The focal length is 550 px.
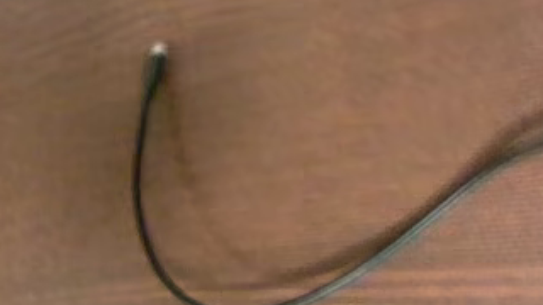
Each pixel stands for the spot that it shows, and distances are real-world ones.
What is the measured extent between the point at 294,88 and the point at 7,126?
18.5 centimetres

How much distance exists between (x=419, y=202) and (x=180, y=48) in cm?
14.5

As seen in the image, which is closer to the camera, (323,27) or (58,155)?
(323,27)

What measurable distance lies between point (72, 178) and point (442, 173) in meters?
0.20

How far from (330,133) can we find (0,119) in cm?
21.0

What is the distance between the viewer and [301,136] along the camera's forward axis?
0.871 ft

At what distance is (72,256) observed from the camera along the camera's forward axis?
0.970 feet

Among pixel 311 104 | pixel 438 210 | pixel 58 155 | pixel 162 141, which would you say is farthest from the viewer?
pixel 58 155

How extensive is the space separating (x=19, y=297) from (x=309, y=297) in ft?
0.57

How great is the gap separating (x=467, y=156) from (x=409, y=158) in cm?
2.2

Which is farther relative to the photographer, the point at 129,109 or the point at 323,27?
the point at 129,109

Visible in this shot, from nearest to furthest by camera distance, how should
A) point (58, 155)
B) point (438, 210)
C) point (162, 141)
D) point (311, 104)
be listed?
point (438, 210) < point (311, 104) < point (162, 141) < point (58, 155)

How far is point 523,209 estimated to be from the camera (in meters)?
0.23

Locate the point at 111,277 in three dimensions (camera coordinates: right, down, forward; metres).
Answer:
(-0.087, 0.067, 0.286)

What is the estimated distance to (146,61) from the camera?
0.30 metres

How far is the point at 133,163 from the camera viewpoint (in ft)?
0.96

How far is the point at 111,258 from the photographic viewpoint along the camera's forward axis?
0.944ft

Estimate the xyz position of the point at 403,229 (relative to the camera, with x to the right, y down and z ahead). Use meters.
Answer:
(0.055, 0.033, 0.244)

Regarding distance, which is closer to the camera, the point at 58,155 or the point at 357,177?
the point at 357,177

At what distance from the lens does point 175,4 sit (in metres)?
0.30

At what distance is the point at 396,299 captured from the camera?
23.9cm

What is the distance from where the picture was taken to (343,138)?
0.26 metres

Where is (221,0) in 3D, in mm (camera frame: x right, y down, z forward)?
(-27, -79, 293)
